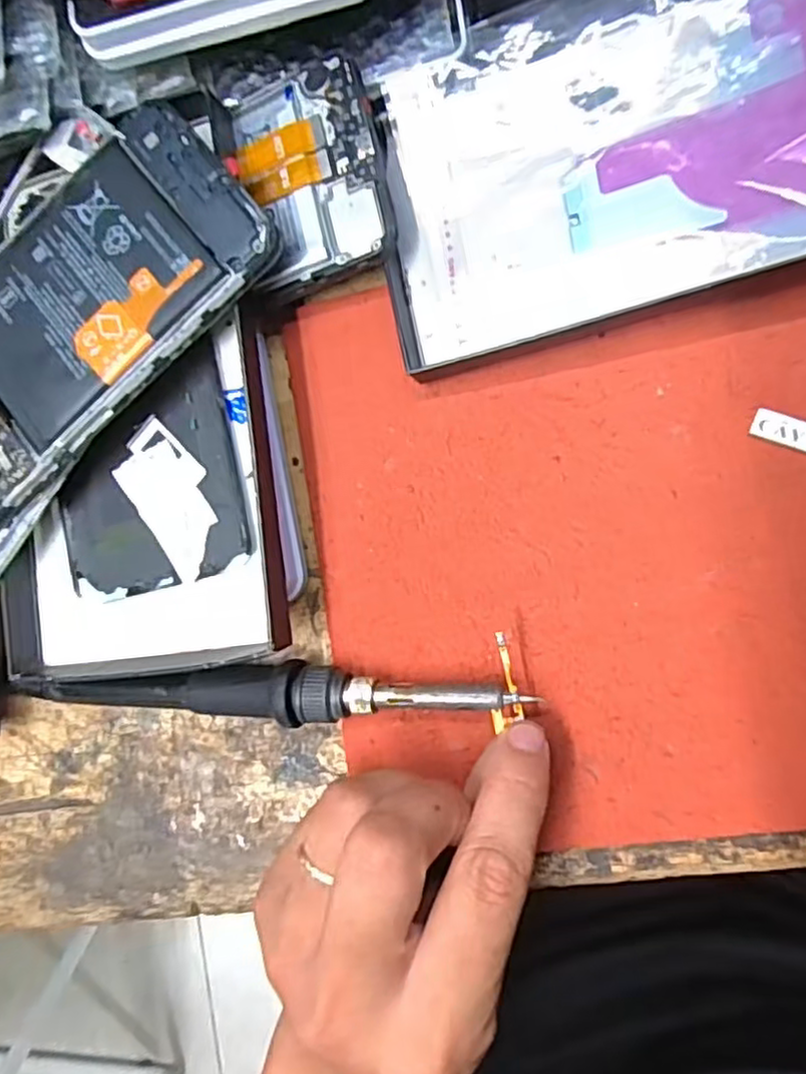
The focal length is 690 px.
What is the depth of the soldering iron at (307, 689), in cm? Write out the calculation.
Edges: (17, 693), (519, 693)
True size across the line of sight ~ 17.5 cm
Size in the image = 519 - 17 = 502 px
Distance from the camera = focal length * true size / size in the image = 690 * 17.5 / 502 = 24.1 cm
